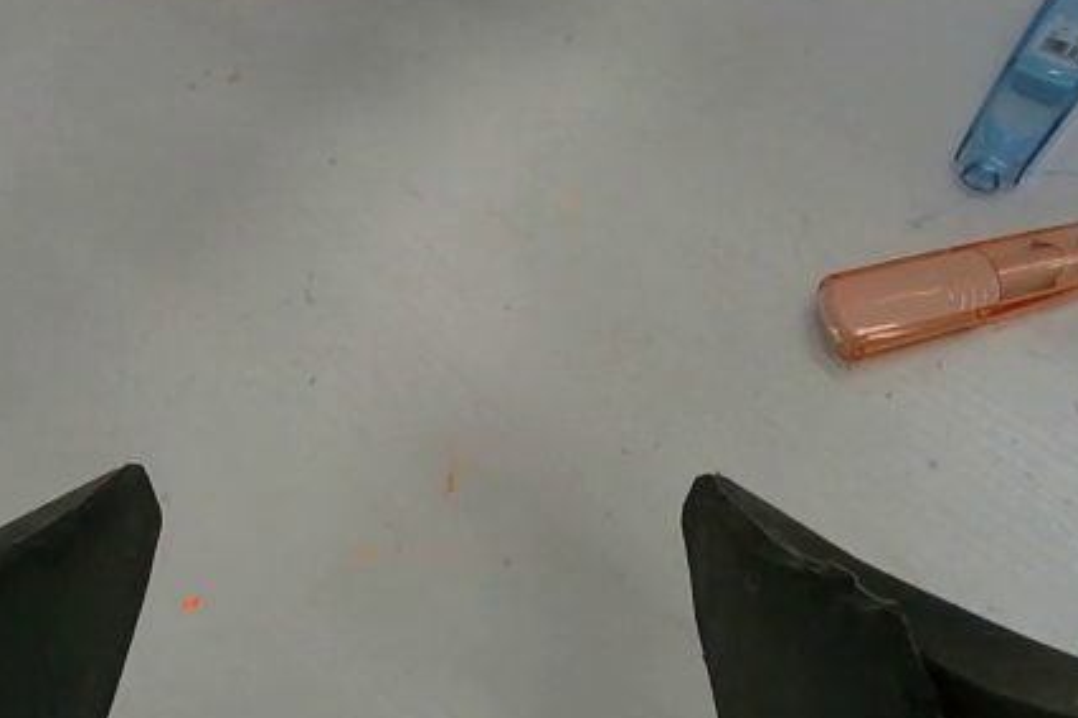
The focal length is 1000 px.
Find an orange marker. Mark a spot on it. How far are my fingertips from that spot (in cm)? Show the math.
Where the fingertips would meet: at (417, 495), depth ≈ 14.9 cm
Orange marker: at (975, 290), depth ≈ 28.5 cm
Forward = object depth - fingertip depth = 28.5 - 14.9 = 13.6 cm
Right of the fingertips ≈ 15.5 cm
Down from the fingertips ≈ -4.4 cm
Distance = √(forward² + right² + down²) = √(13.6² + 15.5² + (-4.4)²) = 21.1 cm
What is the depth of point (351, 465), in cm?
33.3
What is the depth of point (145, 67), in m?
0.425
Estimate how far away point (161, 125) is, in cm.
41.1
